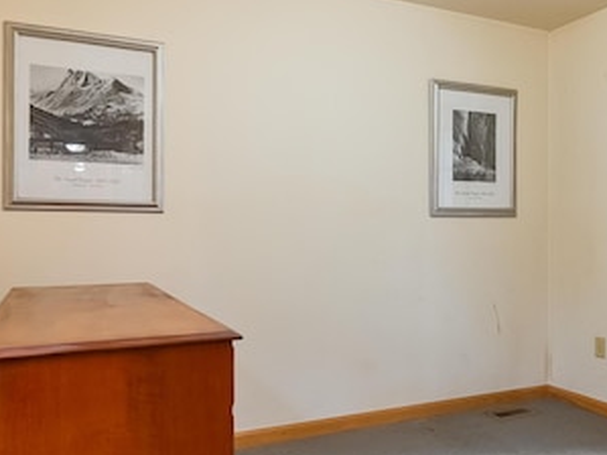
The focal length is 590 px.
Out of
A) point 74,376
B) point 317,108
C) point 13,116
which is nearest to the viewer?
point 74,376

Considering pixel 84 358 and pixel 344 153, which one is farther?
pixel 344 153

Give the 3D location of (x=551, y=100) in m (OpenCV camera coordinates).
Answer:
(1.56, -0.79, 3.60)

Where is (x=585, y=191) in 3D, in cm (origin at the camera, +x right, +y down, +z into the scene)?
(166, -21, 333)

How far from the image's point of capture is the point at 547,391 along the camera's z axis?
3.54 m

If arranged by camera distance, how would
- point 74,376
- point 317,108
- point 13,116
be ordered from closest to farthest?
point 74,376, point 13,116, point 317,108

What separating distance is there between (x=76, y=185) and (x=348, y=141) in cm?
131

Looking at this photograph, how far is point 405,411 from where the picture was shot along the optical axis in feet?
10.4

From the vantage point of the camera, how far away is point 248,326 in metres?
2.90

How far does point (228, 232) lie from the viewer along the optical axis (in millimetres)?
2884

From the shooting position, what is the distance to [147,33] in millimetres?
2776

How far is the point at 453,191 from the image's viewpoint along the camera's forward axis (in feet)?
11.0

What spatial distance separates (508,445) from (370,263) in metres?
1.14

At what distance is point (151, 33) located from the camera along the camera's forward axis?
9.12 ft

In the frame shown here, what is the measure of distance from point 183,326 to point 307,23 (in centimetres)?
216

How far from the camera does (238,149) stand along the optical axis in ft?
9.55

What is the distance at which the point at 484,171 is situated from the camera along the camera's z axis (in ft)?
11.2

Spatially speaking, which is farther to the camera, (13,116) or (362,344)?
(362,344)

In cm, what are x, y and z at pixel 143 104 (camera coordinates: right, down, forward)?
(-69, -54, 275)

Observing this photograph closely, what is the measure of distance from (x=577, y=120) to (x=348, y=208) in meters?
1.52

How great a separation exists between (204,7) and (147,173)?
83 cm

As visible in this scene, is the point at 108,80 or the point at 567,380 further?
the point at 567,380

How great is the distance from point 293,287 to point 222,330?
1740 mm
